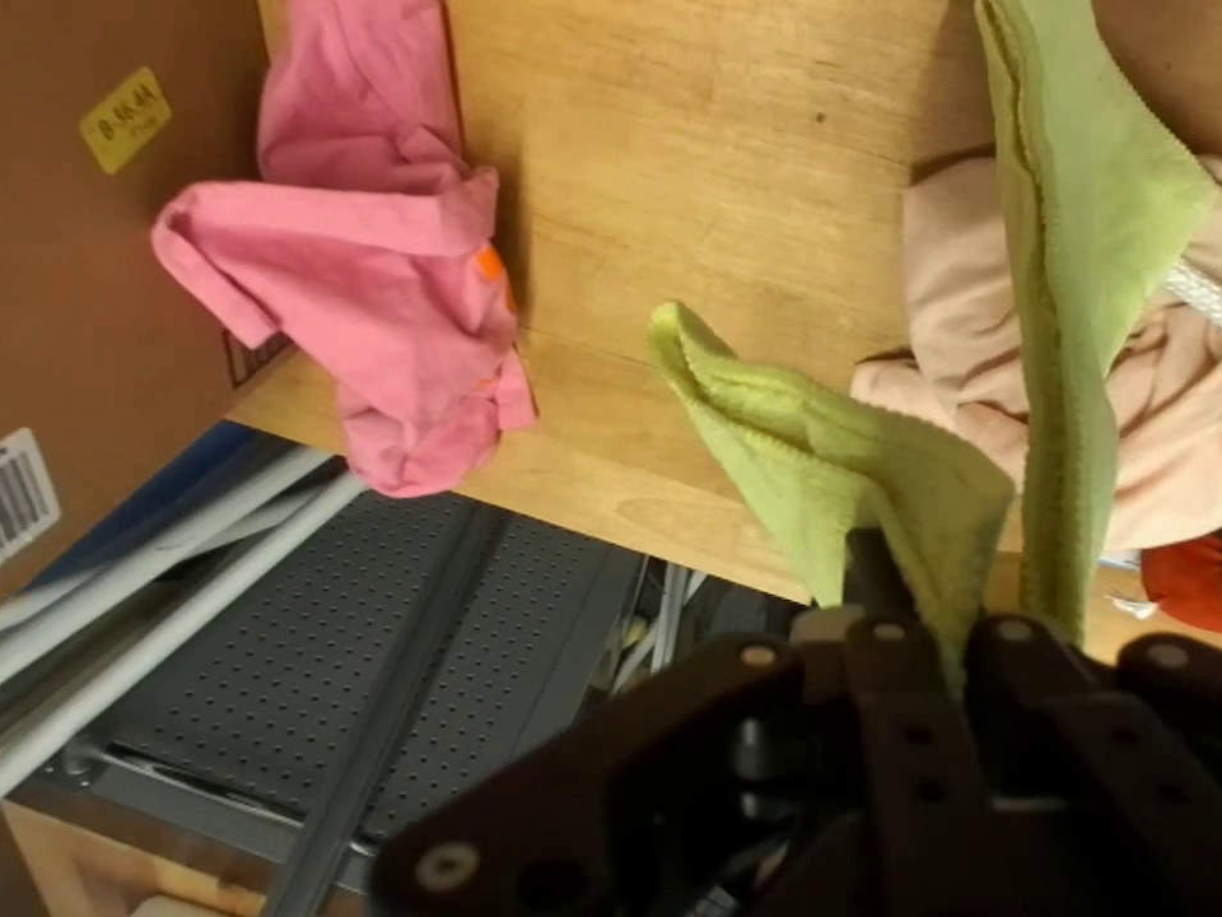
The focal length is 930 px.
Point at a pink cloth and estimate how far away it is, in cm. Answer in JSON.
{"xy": [336, 256], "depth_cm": 45.8}
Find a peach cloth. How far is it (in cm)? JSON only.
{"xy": [1179, 380], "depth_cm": 40.2}
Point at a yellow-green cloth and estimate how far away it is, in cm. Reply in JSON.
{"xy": [840, 466], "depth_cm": 17.4}
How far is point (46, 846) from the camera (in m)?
1.01
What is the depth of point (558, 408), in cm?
58.8
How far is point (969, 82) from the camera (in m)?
0.42
